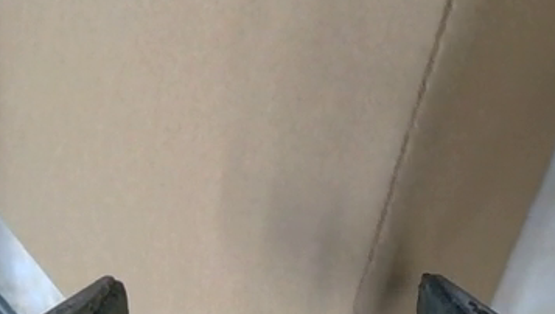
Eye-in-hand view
A string stretched from the point at 210,11 to the point at 156,10 would measure 1.0 in.
The direct distance between the point at 265,168 and the point at 134,72 works out to 2.5 in.
For the point at 386,232 versus the point at 134,72, closer to the camera is the point at 386,232.
For the point at 145,27 versus the point at 265,168, the deeper object is the point at 145,27.
The range from the camera to the point at 156,10 is 7.7 in.
The range from the camera to the point at 210,11 is 7.0 in.
The straight-line distance between the point at 145,27 and the point at 386,232 is 3.9 in.
From the lens, the point at 219,70 is about 7.0 in away.
